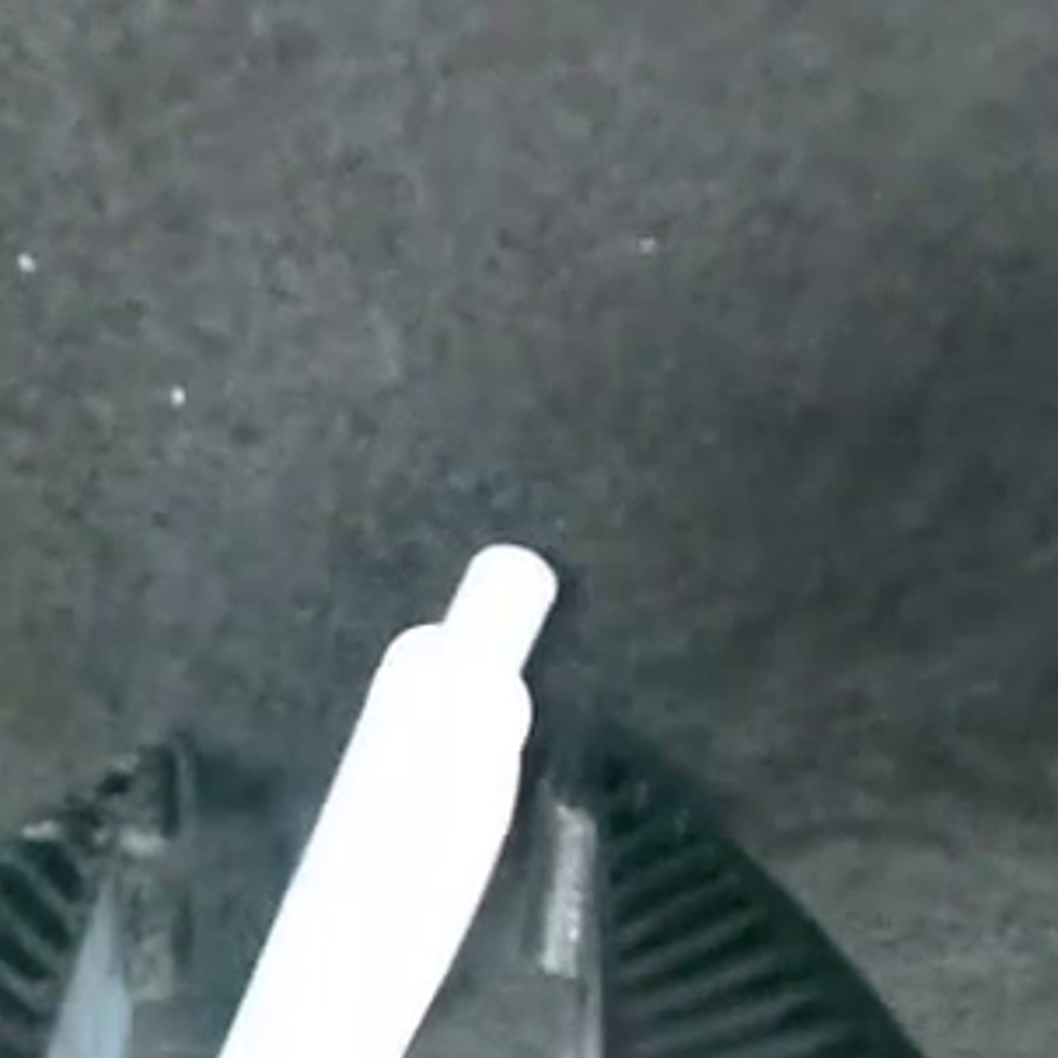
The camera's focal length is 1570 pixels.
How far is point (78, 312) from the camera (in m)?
0.099
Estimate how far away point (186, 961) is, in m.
0.133
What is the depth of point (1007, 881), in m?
0.119
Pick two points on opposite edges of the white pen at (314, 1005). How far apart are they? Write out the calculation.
Real size ≈ 1.5 cm
Endpoints: (253, 980), (411, 1046)
Size in pixels = √((411 - 253)² + (1046 - 980)²) = 171 px
